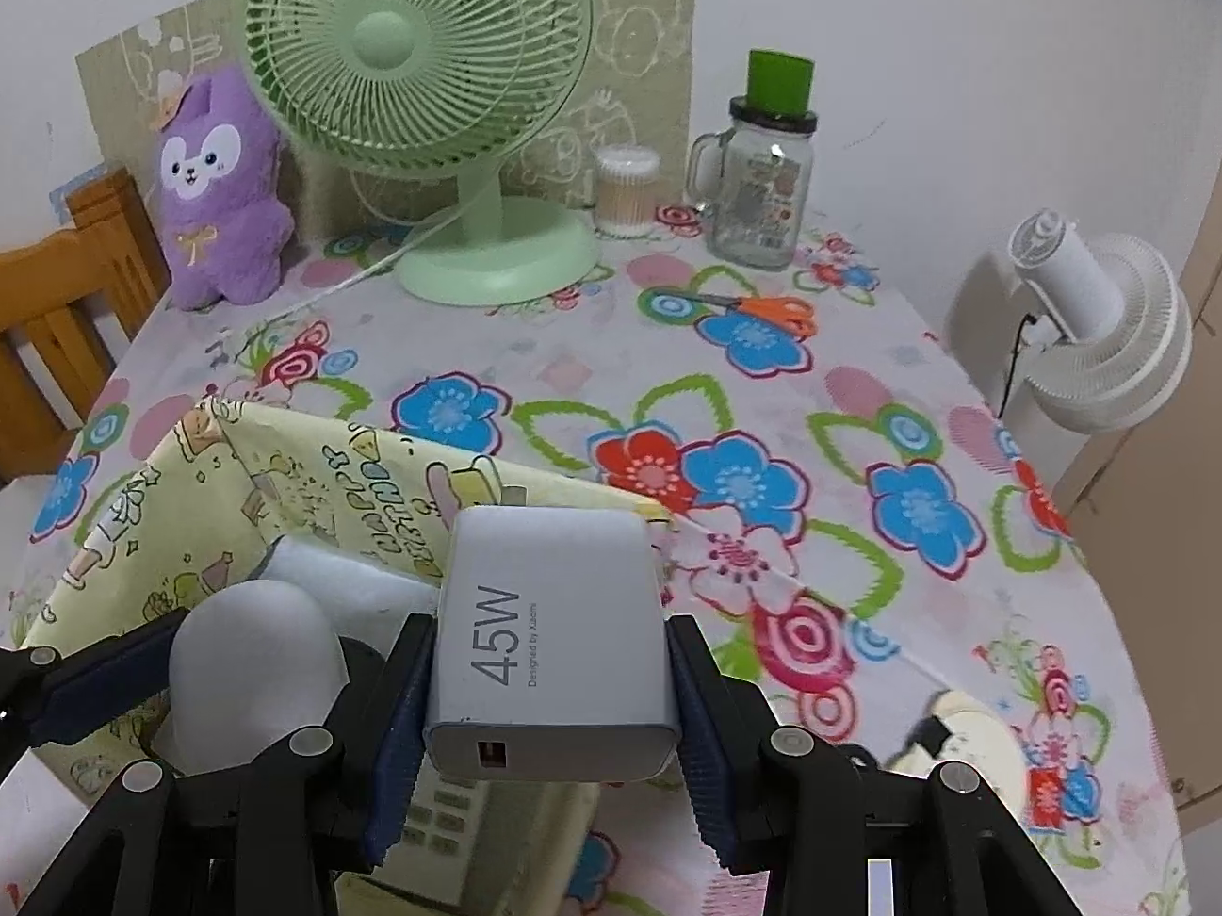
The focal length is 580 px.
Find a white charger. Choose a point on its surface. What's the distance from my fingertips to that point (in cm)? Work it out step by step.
Where the fingertips would meet: at (554, 644), depth ~ 12.9 cm
White charger: at (552, 662), depth ~ 10.0 cm
Ahead = object depth - fingertip depth = 10.0 - 12.9 = -2.9 cm
Right of the fingertips ~ -0.1 cm
Down from the fingertips ~ -0.5 cm
Distance = sqrt(ahead**2 + right**2 + down**2) = sqrt((-2.9)**2 + (-0.1)**2 + (-0.5)**2) = 2.9 cm
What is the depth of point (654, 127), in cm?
47.6
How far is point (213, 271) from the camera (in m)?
0.415
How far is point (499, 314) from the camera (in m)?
0.408
